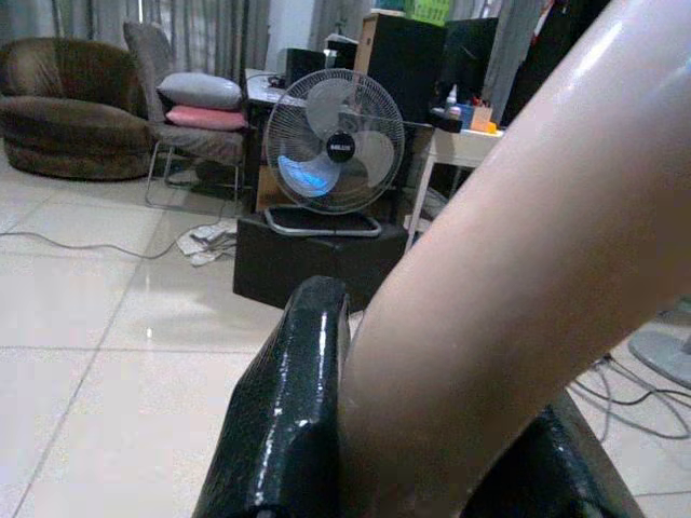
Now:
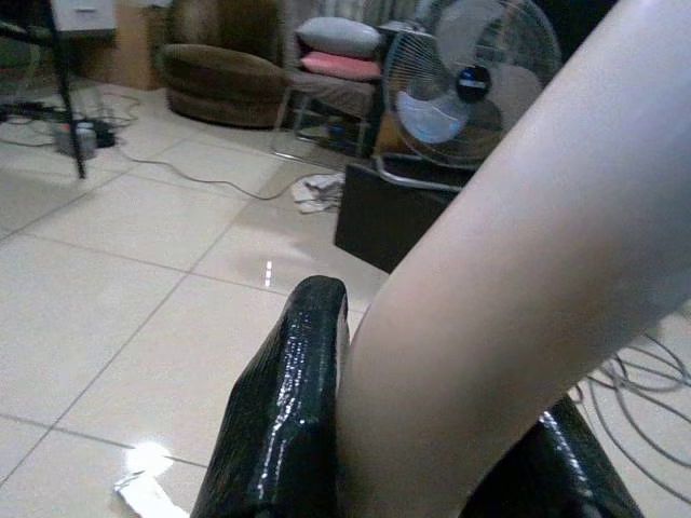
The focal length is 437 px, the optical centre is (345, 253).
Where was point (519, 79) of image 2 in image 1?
[376, 142]
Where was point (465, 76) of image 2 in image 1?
[334, 141]
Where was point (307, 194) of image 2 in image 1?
[195, 247]
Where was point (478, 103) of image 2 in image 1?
[347, 162]
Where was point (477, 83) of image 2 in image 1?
[344, 147]
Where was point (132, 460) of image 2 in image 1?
out of view
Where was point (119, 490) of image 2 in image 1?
out of view
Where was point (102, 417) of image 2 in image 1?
out of view
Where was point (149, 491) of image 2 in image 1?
out of view
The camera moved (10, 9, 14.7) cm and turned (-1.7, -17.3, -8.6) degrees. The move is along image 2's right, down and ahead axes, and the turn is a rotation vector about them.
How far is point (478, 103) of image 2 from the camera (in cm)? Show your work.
Same point in image 1: (347, 162)
Lens distortion: small
Without the rotation = (347, 162) rotated by (1.7, 17.3, 8.6) degrees = (499, 155)
Shift in y = 155 - 103 = 52 px
Pixels from centre = 155 - 253 = -98 px
Depth = (focal length * move down - pixels from centre * move ahead) / shift = (437 * 9 - (-98) * 14.7) / 52 = (3933 - (-1440.6)) / 52 = 5373.6 / 52 = 103.3 cm
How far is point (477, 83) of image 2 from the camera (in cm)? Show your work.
Same point in image 1: (344, 147)
Lens distortion: small
Without the rotation = (344, 147) rotated by (1.7, 17.3, 8.6) degrees = (498, 139)
Shift in y = 139 - 83 = 56 px
Pixels from centre = 139 - 253 = -114 px
Depth = (focal length * move down - pixels from centre * move ahead) / shift = (437 * 9 - (-114) * 14.7) / 56 = (3933 - (-1675.8)) / 56 = 5608.8 / 56 = 100.2 cm
